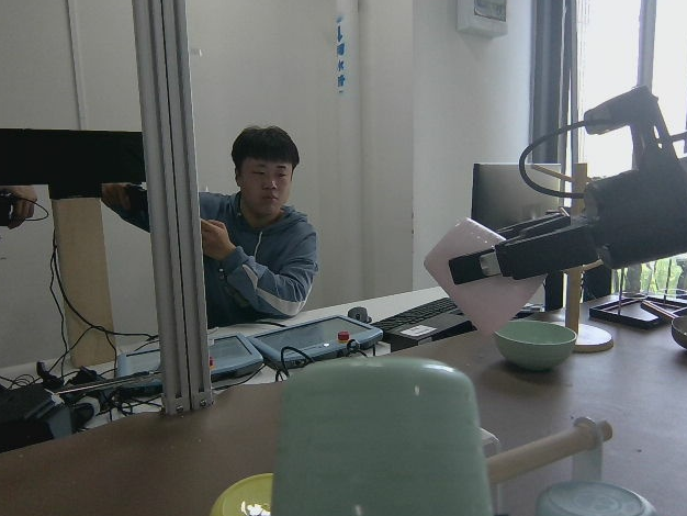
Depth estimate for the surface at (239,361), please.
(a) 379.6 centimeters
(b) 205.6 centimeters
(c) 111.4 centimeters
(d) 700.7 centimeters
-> c
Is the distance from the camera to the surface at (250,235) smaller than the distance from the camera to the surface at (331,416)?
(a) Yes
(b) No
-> b
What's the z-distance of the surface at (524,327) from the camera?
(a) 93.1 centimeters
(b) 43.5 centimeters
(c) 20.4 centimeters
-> a
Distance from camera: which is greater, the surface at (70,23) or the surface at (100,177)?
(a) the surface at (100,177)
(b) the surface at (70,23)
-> b
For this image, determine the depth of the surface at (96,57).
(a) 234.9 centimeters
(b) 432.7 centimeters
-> a
